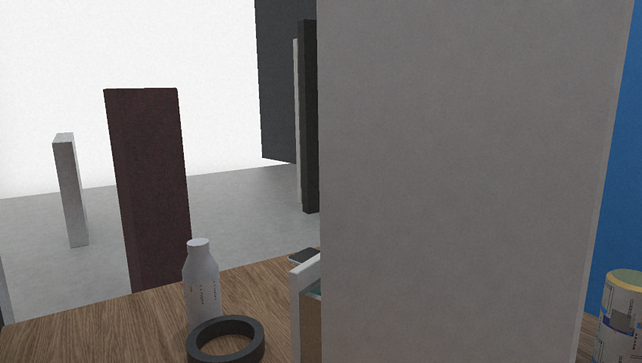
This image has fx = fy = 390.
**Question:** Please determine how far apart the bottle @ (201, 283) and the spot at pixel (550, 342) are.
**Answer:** 423 mm

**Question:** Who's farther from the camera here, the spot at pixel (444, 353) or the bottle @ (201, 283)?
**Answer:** the bottle @ (201, 283)

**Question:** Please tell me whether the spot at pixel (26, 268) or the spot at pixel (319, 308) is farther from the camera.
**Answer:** the spot at pixel (26, 268)

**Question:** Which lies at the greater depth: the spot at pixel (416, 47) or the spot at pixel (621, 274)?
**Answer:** the spot at pixel (621, 274)

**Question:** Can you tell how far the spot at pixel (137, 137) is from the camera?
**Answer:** 1121 mm

